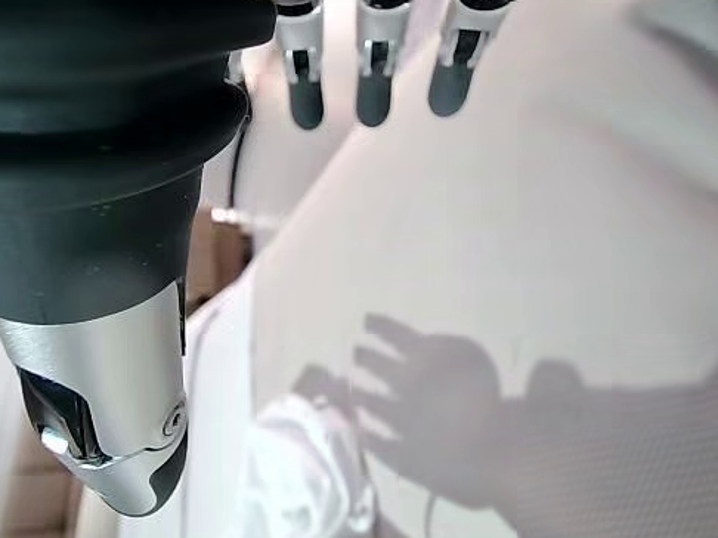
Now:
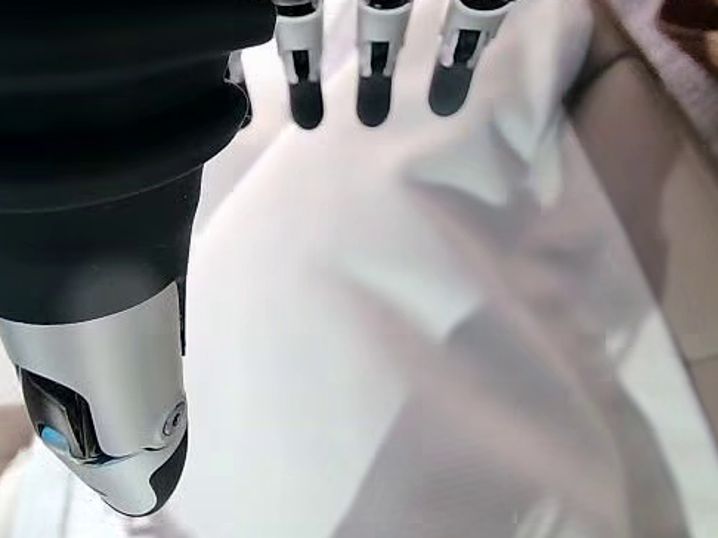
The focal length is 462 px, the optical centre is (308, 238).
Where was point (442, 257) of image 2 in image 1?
[666, 160]
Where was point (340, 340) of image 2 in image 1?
[578, 236]
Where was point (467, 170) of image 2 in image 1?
[672, 81]
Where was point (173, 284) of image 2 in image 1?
on the gripper
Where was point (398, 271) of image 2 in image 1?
[625, 172]
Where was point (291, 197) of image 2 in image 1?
[486, 118]
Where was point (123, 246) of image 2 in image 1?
on the gripper
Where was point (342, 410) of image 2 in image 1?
[595, 297]
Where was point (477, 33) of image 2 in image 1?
on the gripper
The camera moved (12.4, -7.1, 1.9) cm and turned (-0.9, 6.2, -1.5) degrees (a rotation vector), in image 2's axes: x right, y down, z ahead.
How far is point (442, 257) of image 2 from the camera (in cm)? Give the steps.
In image 1: (666, 160)
Lens distortion: small
Without the rotation = (666, 160) rotated by (0.9, -6.2, 1.5) degrees = (594, 167)
Disparity in x = 594 - 442 = 152 px
Pixels from centre = 594 - 308 = 286 px
Depth = (focal length * move right - pixels from centre * move ahead) / disparity = (462 * 12.4 - 286 * 1.9) / 152 = (5728.8 - 543.4) / 152 = 5185.4 / 152 = 34.1 cm
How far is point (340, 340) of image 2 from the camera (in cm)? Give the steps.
In image 1: (578, 236)
Lens distortion: small
Without the rotation = (578, 236) rotated by (0.9, -6.2, 1.5) degrees = (515, 235)
Disparity in x = 515 - 340 = 175 px
Pixels from centre = 515 - 308 = 207 px
Depth = (focal length * move right - pixels from centre * move ahead) / disparity = (462 * 12.4 - 207 * 1.9) / 175 = (5728.8 - 393.3) / 175 = 5335.5 / 175 = 30.5 cm
